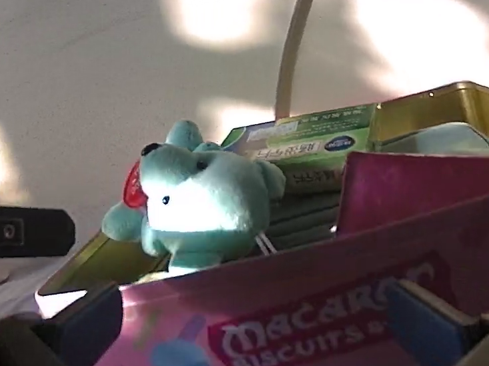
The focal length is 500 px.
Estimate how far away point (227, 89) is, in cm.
53.3
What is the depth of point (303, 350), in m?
0.218
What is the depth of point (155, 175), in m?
0.287
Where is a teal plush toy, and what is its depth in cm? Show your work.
Location: (206, 198)
Opposite edges: (167, 253), (226, 151)
Span in pixels = √((226 - 167)² + (253 - 151)²) = 118 px
True span ≈ 7.0 cm
Distance = focal length × true span / span in pixels = 500 × 7.0 / 118 = 29.7 cm
